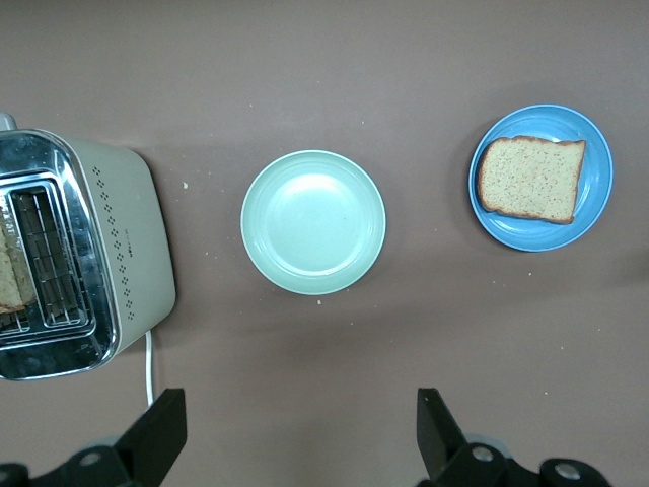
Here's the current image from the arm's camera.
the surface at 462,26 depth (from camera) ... 527 mm
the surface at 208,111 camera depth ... 540 mm
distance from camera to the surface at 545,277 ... 578 mm
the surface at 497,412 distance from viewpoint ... 608 mm
